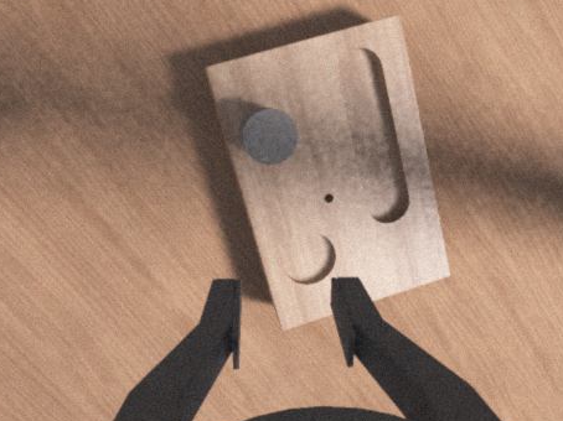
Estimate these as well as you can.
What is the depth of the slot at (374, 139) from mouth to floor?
~0.008 m
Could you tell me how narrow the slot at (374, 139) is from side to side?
~0.029 m
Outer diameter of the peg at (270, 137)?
~0.031 m
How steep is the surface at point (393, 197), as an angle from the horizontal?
~0°
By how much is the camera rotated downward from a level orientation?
~72°
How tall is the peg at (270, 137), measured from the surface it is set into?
~0.027 m
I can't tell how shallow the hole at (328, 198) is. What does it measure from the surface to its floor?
~0.009 m
